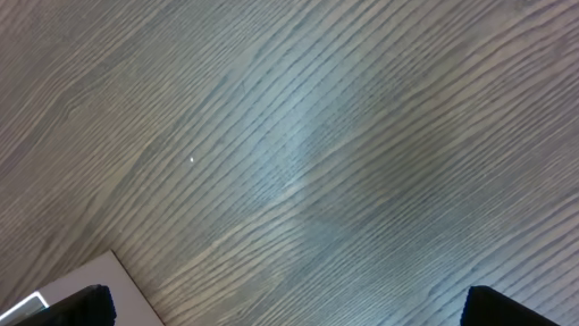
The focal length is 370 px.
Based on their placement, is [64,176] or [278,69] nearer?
[278,69]

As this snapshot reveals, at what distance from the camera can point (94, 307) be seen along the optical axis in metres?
0.09

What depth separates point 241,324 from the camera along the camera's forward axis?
1.251 ft

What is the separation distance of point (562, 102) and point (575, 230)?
115 mm

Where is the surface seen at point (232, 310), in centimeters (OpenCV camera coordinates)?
(-6.0, 15.5, 38.1)

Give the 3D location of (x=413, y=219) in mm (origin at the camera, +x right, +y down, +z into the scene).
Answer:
(118, 54, 349)

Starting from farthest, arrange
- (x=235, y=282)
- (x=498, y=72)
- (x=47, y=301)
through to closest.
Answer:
(x=235, y=282)
(x=498, y=72)
(x=47, y=301)

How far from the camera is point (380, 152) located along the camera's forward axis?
1.138 feet

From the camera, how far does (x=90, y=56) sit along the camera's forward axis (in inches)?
14.69

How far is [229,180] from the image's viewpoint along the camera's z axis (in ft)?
1.21

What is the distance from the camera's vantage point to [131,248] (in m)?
0.39

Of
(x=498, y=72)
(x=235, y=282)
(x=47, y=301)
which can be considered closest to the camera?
(x=47, y=301)

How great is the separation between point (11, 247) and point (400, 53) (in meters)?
0.46

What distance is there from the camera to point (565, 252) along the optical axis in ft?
1.10

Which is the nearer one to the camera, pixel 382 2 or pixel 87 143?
pixel 382 2

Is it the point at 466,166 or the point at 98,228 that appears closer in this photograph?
the point at 466,166

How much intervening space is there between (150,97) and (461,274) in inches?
13.75

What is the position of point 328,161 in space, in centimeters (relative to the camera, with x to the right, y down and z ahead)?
(3.7, -0.1, 35.4)

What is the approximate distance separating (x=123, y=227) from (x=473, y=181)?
35.4cm

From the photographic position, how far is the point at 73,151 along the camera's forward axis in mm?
386

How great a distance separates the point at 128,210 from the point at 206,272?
104 mm

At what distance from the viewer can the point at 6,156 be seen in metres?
0.40

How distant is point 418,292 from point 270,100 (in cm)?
23.4
